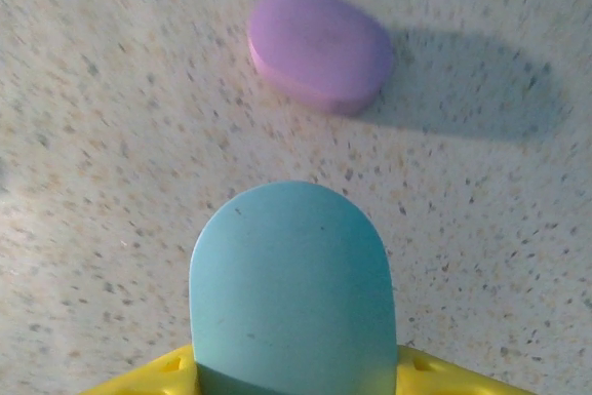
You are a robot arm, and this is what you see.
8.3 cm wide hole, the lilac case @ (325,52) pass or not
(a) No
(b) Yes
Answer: (b)
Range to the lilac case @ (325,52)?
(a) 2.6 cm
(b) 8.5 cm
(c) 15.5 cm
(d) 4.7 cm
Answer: (c)
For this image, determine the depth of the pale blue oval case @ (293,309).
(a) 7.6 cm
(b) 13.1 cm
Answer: (a)
